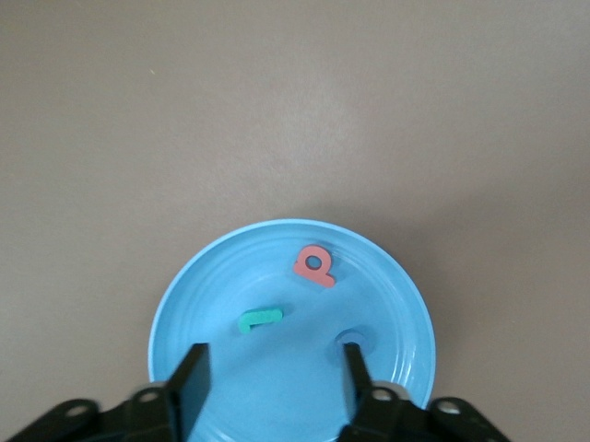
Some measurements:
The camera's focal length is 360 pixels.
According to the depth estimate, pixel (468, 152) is 0.26 m from the camera.
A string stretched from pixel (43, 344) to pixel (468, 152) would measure 0.35 m.
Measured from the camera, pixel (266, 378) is 0.26 m away.
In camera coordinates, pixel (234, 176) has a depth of 0.26 m.
